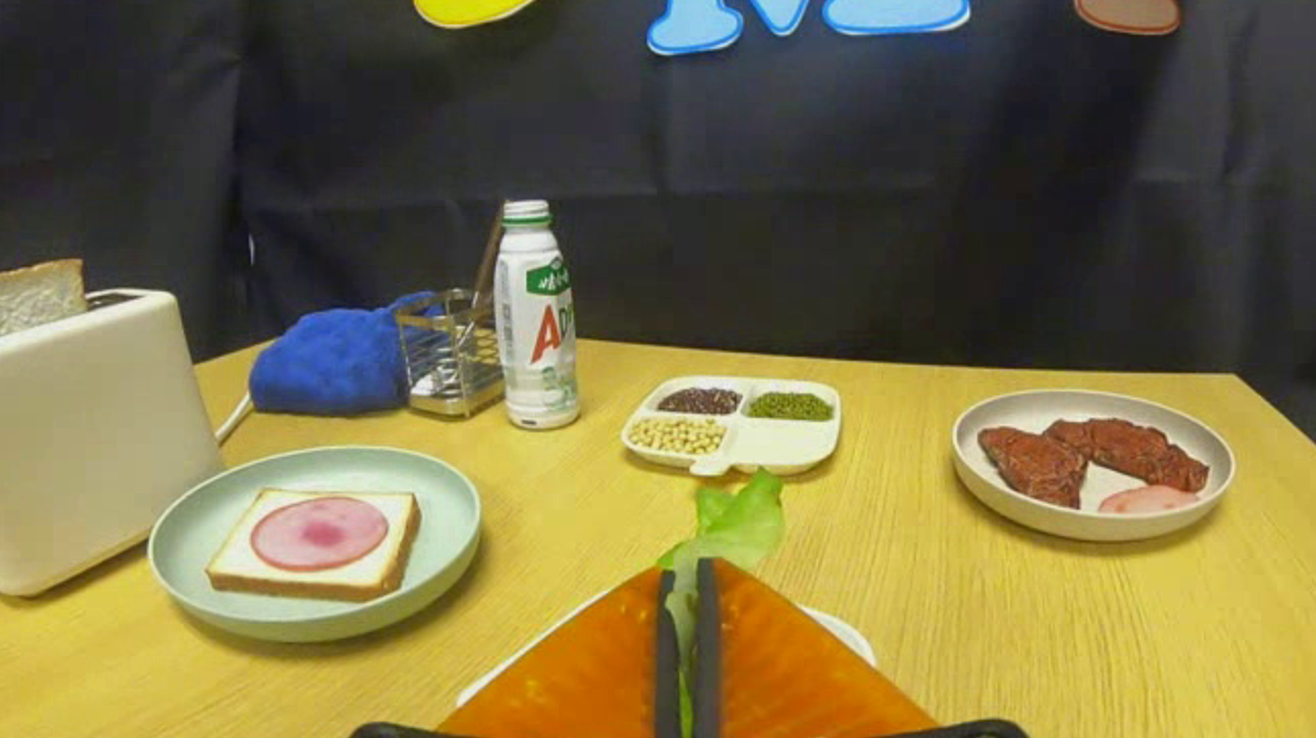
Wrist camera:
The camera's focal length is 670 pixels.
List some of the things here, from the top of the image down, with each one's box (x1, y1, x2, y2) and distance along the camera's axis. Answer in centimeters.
- white bottle: [494, 200, 579, 430], 51.2 cm
- metal wire basket: [394, 287, 504, 418], 56.6 cm
- blue cloth: [249, 294, 426, 416], 55.5 cm
- white divided tray: [622, 375, 843, 477], 47.1 cm
- white plate: [951, 389, 1234, 540], 48.5 cm
- brown cooked meat: [1045, 418, 1208, 493], 38.4 cm
- brown cooked meat: [977, 426, 1087, 510], 38.7 cm
- white plate: [149, 446, 482, 642], 28.2 cm
- bread slice: [206, 489, 420, 601], 27.1 cm
- pink ham slice: [251, 497, 390, 571], 32.1 cm

